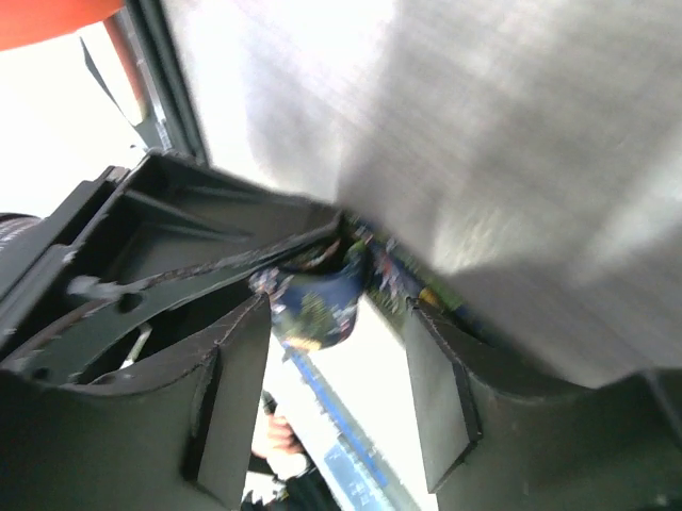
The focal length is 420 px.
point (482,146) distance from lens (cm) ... 9.9
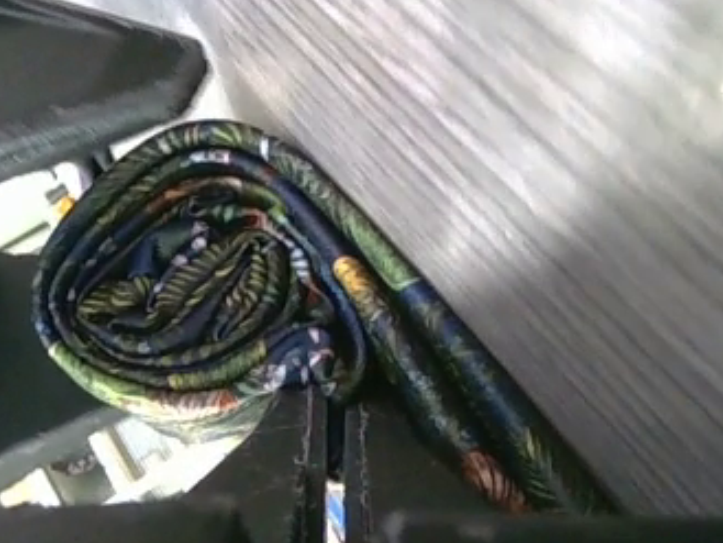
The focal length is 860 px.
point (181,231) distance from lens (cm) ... 13.9
